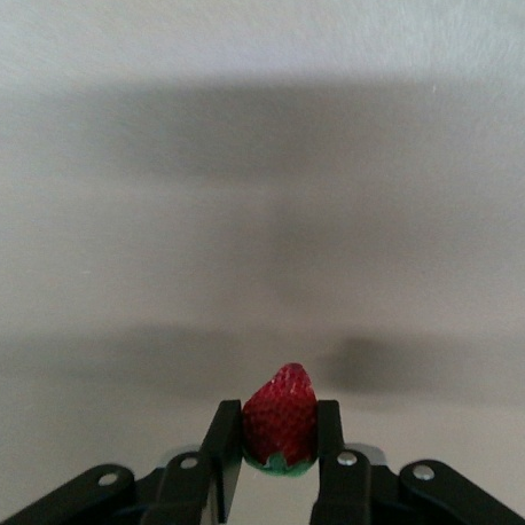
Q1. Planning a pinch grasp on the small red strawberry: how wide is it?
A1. 2.4 cm

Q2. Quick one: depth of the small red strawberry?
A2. 14.5 cm

